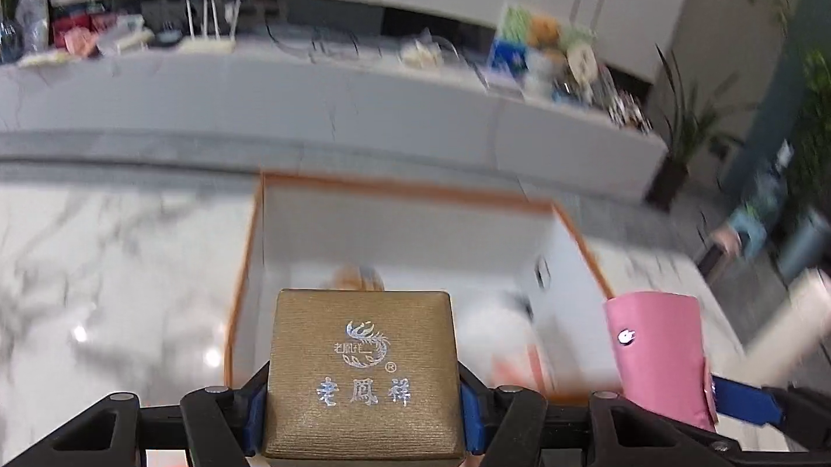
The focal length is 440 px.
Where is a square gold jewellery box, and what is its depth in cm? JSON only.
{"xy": [362, 389], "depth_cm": 11.6}
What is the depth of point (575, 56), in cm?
137.1
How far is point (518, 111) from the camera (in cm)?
137.6
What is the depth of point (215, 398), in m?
0.100
